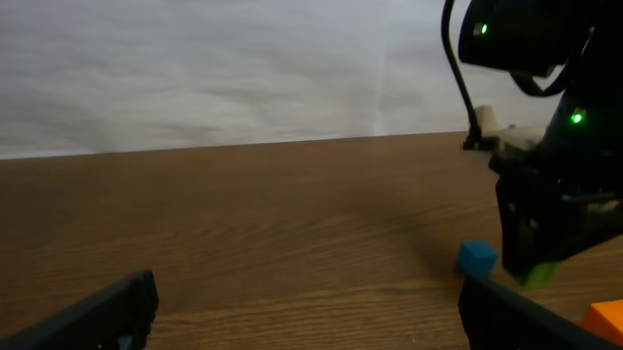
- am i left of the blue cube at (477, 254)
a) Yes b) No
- a
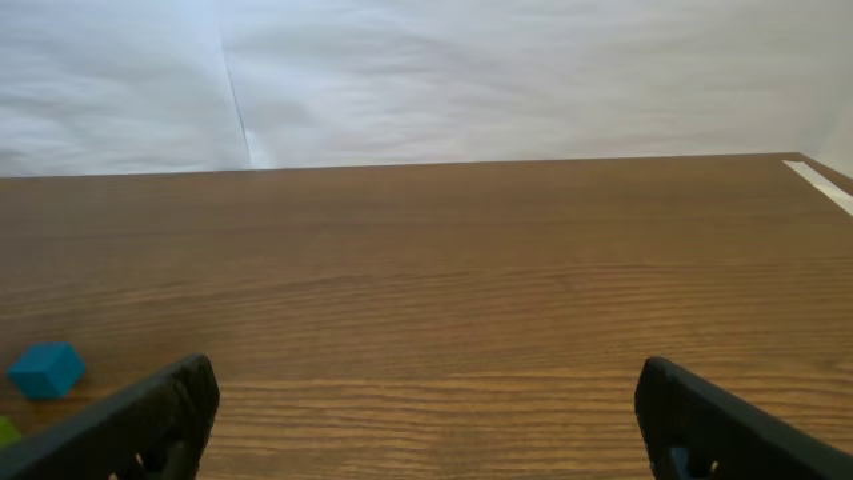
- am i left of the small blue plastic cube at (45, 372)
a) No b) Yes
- a
